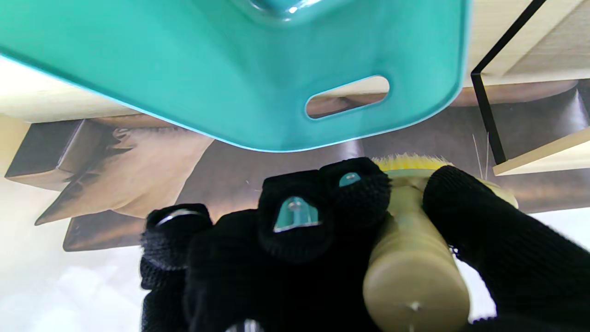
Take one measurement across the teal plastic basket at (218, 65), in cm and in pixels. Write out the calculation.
Actual span ≈ 20.5 cm
Opposite edges: (53, 75), (463, 75)
Apparent span = 463 − 53 = 410 px
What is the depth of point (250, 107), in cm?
22.3
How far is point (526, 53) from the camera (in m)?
0.335
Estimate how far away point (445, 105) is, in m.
0.162
